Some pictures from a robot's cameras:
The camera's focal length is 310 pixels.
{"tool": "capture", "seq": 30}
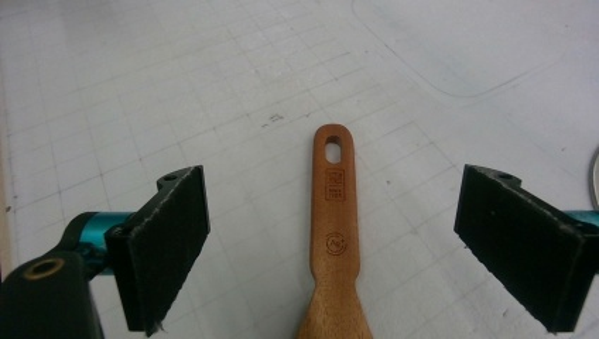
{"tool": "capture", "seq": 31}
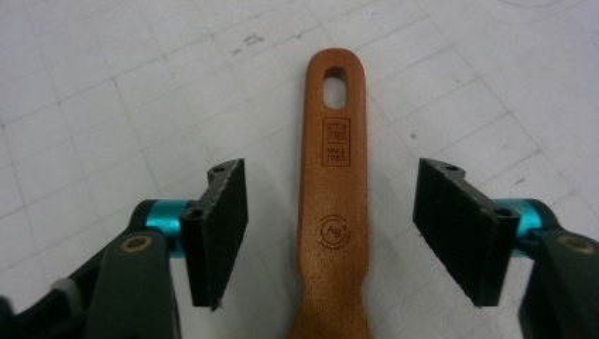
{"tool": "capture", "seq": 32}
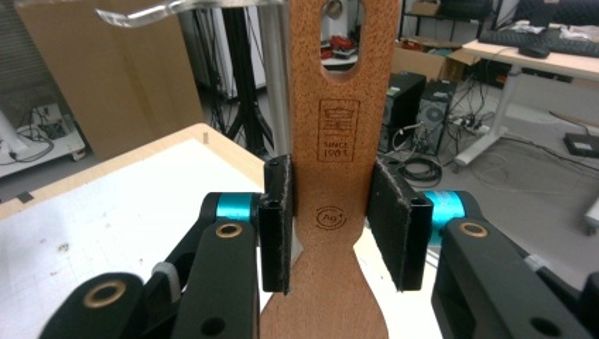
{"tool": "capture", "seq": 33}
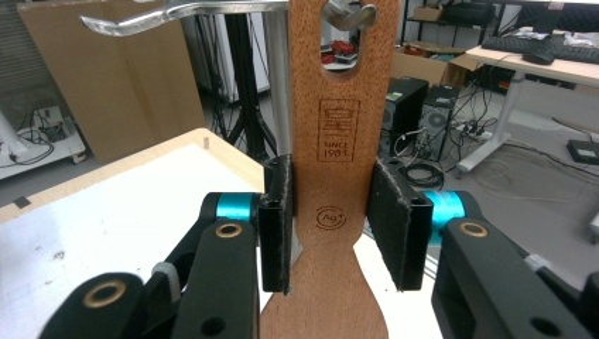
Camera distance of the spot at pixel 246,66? around 61.1 inches
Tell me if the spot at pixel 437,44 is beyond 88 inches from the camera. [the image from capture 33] yes
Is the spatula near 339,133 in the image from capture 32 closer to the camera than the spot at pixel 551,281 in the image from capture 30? no
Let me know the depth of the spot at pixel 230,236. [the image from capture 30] around 6.5 inches
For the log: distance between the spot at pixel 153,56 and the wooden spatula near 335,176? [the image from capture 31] around 4.0 inches
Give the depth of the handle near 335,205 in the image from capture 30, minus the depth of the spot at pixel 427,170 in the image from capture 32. -59.5 inches
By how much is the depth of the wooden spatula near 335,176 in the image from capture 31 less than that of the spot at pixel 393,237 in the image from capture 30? 2.1 inches
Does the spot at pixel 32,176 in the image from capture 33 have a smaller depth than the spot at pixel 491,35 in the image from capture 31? no
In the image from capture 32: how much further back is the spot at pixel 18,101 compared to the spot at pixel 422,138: around 17.5 inches
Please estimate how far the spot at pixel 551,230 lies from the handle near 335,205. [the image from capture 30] around 4.2 inches
